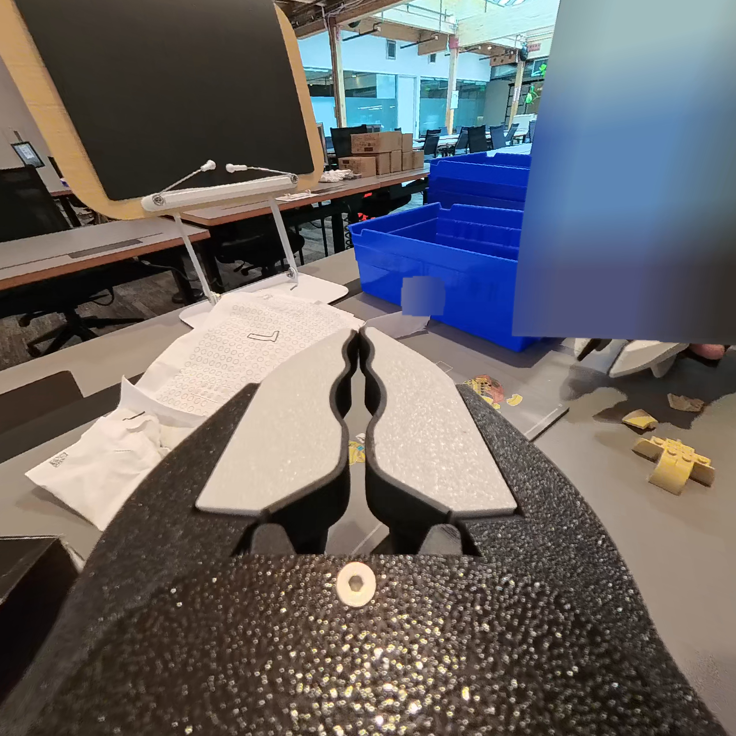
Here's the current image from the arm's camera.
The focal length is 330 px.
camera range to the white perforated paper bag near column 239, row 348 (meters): 0.342
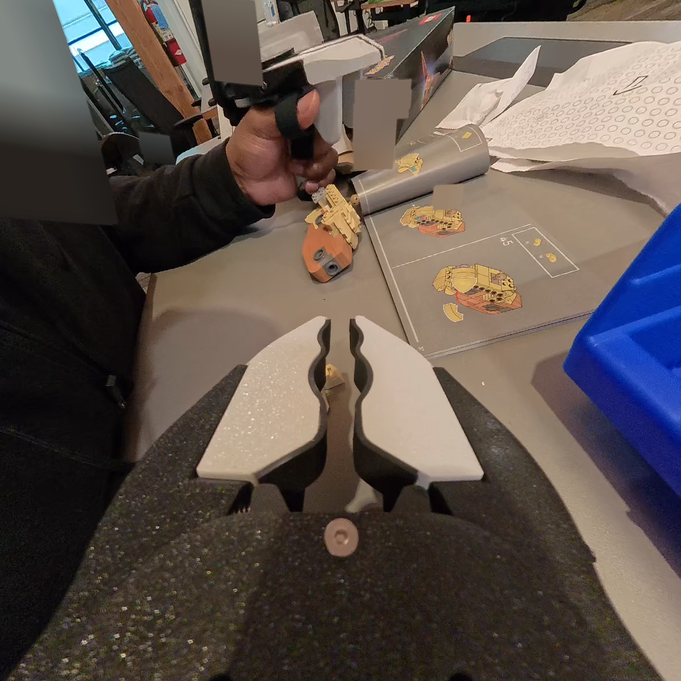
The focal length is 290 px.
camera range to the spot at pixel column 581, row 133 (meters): 0.239
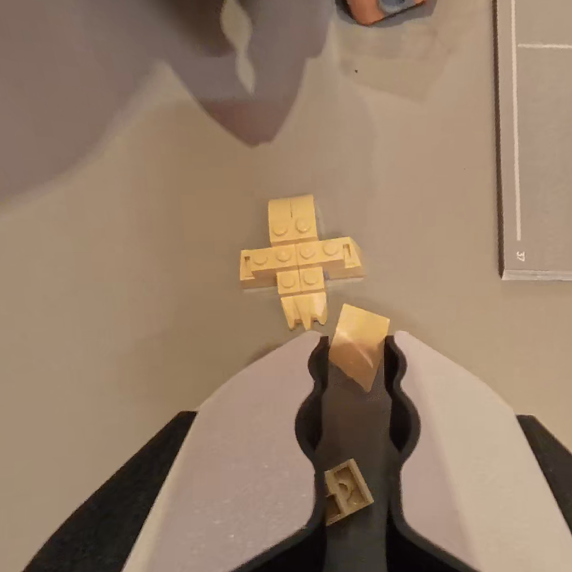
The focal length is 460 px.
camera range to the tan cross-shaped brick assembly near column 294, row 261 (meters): 0.161
